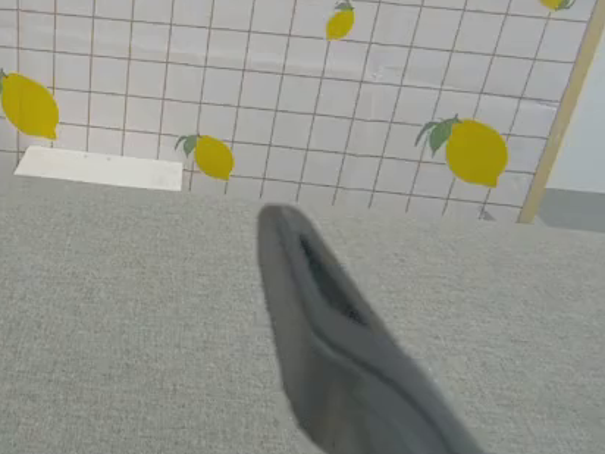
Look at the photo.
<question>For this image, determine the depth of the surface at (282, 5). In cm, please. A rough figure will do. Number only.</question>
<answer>91</answer>
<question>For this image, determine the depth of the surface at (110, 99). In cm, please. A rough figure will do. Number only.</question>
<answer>94</answer>
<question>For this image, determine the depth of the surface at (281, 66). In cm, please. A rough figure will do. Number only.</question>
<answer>95</answer>
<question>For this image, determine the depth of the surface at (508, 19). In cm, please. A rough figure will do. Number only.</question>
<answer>96</answer>
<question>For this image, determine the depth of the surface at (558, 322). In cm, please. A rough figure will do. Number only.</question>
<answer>41</answer>
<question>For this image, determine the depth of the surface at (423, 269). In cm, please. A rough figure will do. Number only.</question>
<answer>44</answer>
